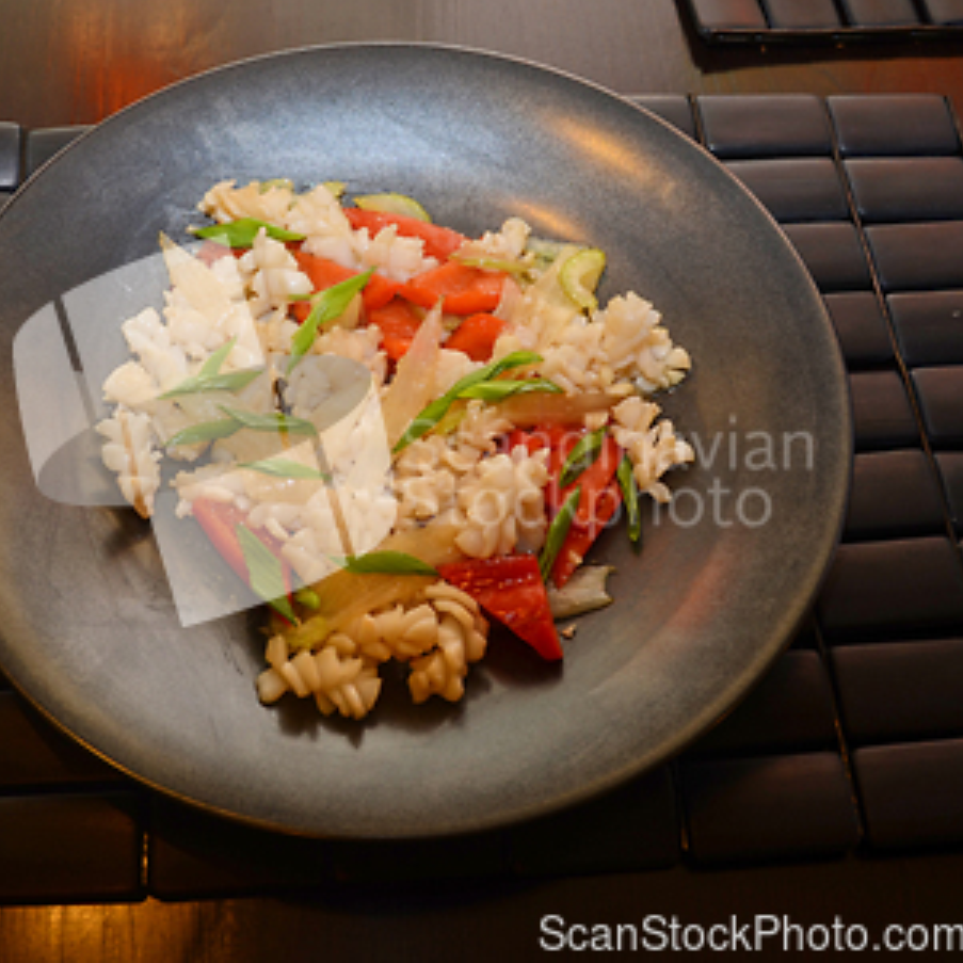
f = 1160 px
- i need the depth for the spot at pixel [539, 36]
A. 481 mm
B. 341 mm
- A
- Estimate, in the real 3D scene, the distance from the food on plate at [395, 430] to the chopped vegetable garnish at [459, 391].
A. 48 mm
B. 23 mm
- B
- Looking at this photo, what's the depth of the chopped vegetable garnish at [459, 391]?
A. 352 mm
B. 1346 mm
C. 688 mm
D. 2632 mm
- A
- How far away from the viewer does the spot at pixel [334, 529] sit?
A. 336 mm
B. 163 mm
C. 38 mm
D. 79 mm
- A
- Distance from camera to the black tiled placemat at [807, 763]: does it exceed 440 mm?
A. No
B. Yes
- A
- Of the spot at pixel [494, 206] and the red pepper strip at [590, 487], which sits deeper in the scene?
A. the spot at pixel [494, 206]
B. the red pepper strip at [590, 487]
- A
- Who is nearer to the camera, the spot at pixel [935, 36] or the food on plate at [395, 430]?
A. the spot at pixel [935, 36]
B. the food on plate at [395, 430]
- B
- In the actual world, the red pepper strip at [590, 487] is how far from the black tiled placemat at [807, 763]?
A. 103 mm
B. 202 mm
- A
